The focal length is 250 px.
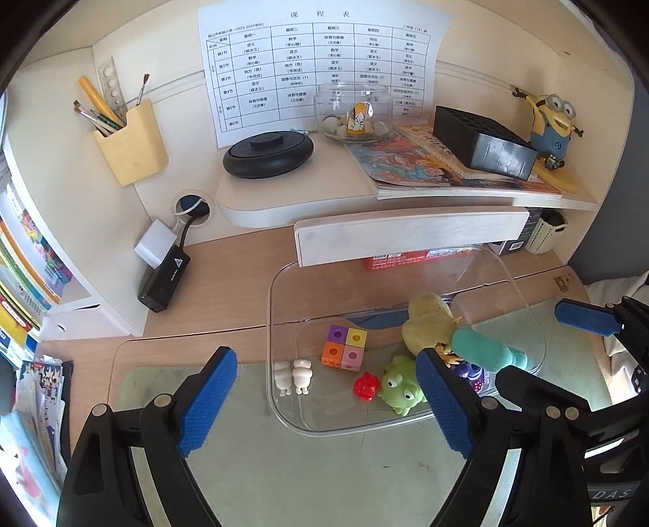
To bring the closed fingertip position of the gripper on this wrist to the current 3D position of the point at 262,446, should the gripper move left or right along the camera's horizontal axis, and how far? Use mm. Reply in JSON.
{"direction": "left", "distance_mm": 62}

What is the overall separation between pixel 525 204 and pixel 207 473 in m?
0.44

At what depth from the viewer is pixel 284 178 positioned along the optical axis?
208 mm

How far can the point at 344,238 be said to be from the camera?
7.29 inches

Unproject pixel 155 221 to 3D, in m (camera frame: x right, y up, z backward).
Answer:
(-0.257, 0.092, -0.309)

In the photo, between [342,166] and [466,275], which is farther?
[466,275]

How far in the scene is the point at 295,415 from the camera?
0.22 meters

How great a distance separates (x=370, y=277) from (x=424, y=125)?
23.3 cm

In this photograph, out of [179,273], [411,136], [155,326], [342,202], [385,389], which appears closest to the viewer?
[342,202]

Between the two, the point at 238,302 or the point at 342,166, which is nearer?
the point at 342,166

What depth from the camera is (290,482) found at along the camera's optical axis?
17.9 centimetres

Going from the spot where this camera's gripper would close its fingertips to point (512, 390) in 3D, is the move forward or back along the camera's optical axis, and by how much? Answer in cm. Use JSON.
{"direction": "back", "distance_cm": 4.4}

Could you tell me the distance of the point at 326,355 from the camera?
0.798 ft

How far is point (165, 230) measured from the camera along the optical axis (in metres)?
0.32

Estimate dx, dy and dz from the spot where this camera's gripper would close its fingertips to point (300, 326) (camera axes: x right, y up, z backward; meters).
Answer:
(-0.029, -0.018, -0.161)

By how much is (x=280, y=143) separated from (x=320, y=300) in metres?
0.19

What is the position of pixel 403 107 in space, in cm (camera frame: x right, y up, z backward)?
(10.8, 23.9, -26.9)

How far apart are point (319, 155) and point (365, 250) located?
117mm

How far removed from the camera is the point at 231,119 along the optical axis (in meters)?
0.25

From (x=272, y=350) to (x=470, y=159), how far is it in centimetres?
28.9

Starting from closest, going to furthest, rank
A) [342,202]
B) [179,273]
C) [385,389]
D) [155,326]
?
[342,202]
[385,389]
[155,326]
[179,273]

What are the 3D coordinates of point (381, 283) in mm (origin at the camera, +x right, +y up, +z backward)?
(75, -3, -326)

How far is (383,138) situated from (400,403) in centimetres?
27.6

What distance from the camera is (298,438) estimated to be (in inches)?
8.23

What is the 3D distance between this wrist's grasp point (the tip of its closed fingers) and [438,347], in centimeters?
13.7

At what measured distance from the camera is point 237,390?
24.1 centimetres

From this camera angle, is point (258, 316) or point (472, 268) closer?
point (258, 316)
